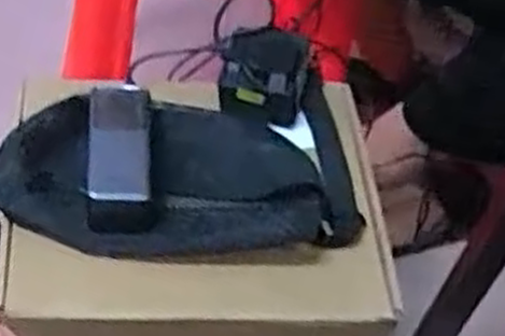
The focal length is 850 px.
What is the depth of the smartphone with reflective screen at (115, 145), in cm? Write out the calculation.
Endpoints: (118, 85), (117, 204)
Actual size ≈ 10.3 cm
Apparent size = √((118 − 117)² + (204 − 85)²) = 119 px
Depth = focal length × actual size / apparent size = 850 × 10.3 / 119 = 73.6 cm
